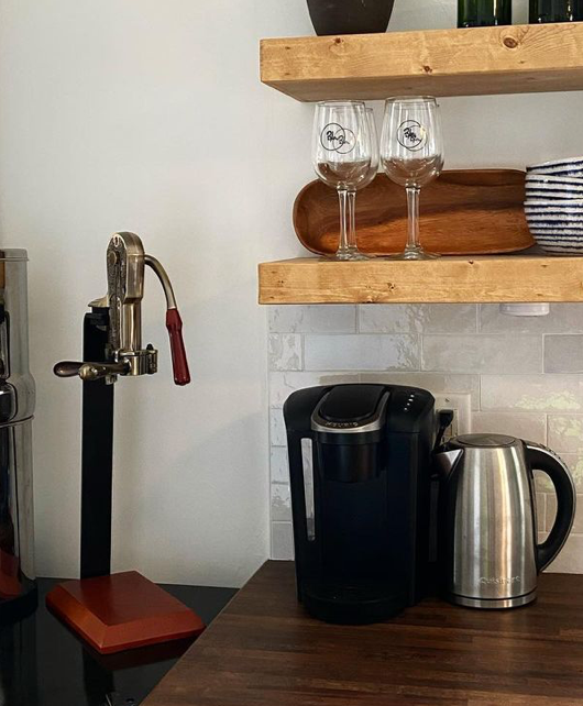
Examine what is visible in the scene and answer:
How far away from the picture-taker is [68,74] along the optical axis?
6.40 ft

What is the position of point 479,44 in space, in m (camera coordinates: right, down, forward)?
(0.27, -0.45, 1.51)

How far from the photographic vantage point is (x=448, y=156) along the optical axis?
180cm

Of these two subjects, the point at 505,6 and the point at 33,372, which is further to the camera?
the point at 33,372

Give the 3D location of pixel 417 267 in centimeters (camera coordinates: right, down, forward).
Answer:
(19, -13, 156)

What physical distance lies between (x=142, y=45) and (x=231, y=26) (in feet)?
0.56

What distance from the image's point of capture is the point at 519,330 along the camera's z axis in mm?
1787

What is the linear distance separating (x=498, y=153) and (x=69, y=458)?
973 mm

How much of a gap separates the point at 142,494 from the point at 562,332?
2.69 feet

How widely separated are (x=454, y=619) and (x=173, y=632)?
0.42 metres

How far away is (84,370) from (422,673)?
686mm

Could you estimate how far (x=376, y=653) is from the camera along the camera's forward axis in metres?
1.48

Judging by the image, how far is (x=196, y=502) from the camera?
1970 mm

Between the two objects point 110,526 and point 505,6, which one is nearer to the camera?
point 505,6

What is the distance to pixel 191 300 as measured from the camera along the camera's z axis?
193 centimetres

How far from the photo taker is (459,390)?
182cm

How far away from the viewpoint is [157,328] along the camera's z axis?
1944 millimetres

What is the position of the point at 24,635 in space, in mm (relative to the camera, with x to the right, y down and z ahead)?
(-417, 441, 1702)

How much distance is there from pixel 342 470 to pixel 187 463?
0.49m

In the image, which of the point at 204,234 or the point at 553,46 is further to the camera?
the point at 204,234

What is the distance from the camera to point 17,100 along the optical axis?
6.50ft
